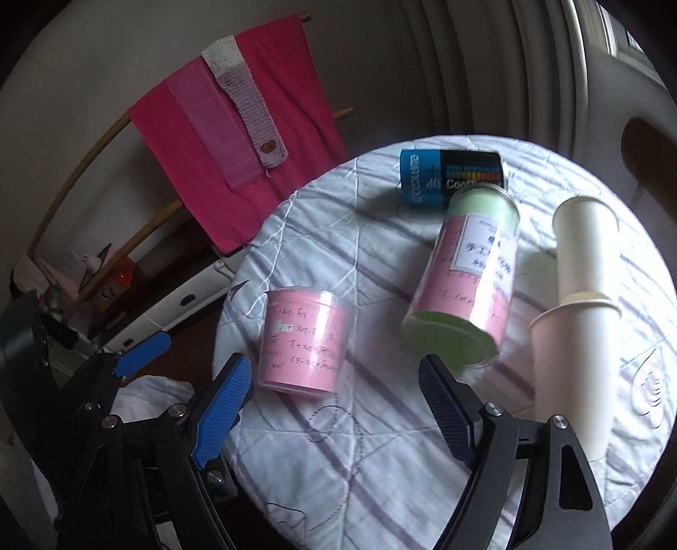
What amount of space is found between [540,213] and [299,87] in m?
0.906

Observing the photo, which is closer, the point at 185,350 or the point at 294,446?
the point at 294,446

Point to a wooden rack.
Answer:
(90, 156)

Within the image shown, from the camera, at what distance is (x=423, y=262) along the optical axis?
0.229 m

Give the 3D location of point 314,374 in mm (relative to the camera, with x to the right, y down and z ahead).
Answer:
(-12, 54, 160)

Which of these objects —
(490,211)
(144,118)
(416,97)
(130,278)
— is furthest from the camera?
(130,278)

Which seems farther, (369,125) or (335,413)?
(369,125)

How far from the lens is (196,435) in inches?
2.50

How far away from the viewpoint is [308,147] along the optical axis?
89.6cm

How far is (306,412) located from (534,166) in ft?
1.315

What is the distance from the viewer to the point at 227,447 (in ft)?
0.610

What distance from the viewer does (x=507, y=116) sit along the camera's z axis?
604 mm

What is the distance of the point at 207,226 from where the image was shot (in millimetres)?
973

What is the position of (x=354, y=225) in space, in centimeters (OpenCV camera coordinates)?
(2.4, -7.3, 29.0)

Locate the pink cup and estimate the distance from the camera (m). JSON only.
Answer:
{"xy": [303, 341], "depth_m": 0.164}

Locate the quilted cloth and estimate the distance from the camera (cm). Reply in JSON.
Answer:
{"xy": [372, 444], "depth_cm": 15.5}

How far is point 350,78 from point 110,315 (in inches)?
74.06

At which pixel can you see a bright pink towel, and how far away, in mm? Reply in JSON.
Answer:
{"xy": [296, 105], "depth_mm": 782}

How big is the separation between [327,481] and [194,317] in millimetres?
1414

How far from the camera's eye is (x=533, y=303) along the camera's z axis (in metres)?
0.166

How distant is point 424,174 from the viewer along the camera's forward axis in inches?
8.96

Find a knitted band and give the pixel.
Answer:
(246,102)
